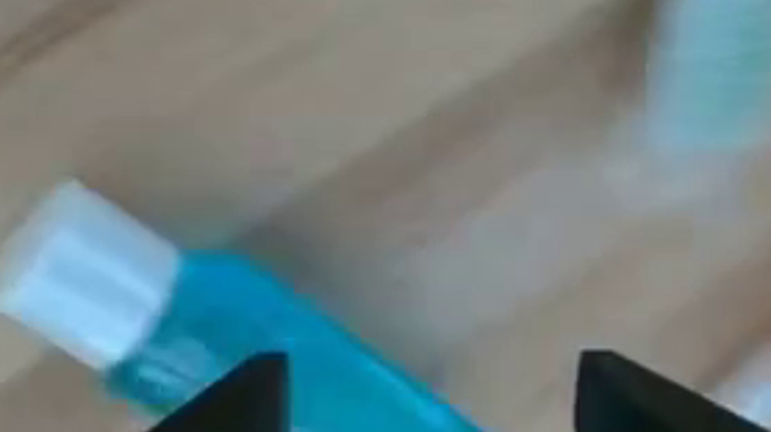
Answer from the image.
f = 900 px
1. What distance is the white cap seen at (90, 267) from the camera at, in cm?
13 cm
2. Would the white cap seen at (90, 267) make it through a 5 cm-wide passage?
Yes
